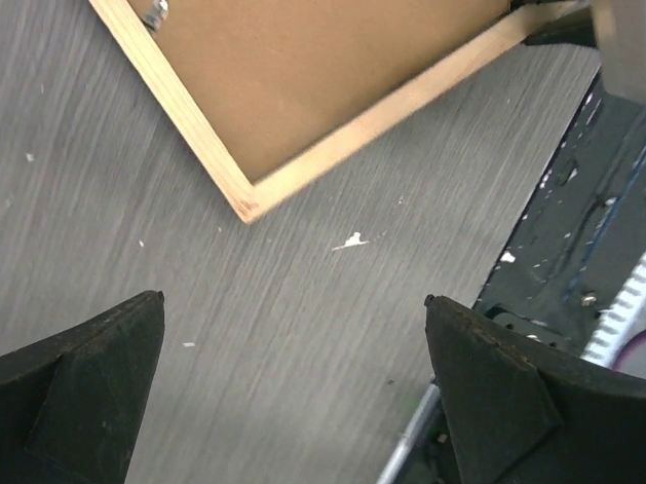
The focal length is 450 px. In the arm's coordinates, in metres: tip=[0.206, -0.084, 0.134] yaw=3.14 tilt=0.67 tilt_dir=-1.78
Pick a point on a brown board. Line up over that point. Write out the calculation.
Brown board: at (281, 79)
Where the gripper would land: (265, 234)
Offset right in the image ≈ 0.010 m
Offset up in the image ≈ 0.087 m
Image right, in the arm's axes = (cos(yaw), sin(yaw)) = (cos(3.14), sin(3.14)) = (-1.000, 0.002)
Image up, in the arm's axes = (-sin(yaw), cos(yaw)) = (-0.002, -1.000)
Move = offset right · image right + offset up · image up = 0.010 · (-1.000, 0.002) + 0.087 · (-0.002, -1.000) = (-0.010, -0.087) m
Goal = tip + move = (0.206, -0.084) + (-0.010, -0.087) = (0.196, -0.171) m
Length of the move = √((-0.010)² + (-0.087)²) = 0.088 m
Lined up already (within 0.02 m)? 0.088 ≥ 0.02, so no
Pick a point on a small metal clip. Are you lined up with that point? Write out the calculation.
Small metal clip: at (152, 26)
Where the gripper would land: (265, 234)
Offset right in the image ≈ -0.057 m
Offset up in the image ≈ 0.113 m
Image right, in the arm's axes = (cos(yaw), sin(yaw)) = (cos(3.14), sin(3.14)) = (-1.000, 0.002)
Image up, in the arm's axes = (-sin(yaw), cos(yaw)) = (-0.002, -1.000)
Move = offset right · image right + offset up · image up = -0.057 · (-1.000, 0.002) + 0.113 · (-0.002, -1.000) = (0.057, -0.113) m
Goal = tip + move = (0.206, -0.084) + (0.057, -0.113) = (0.263, -0.197) m
Length of the move = √(0.057² + (-0.113)²) = 0.127 m
Lined up (within 0.02 m)? 0.127 ≥ 0.02, so no
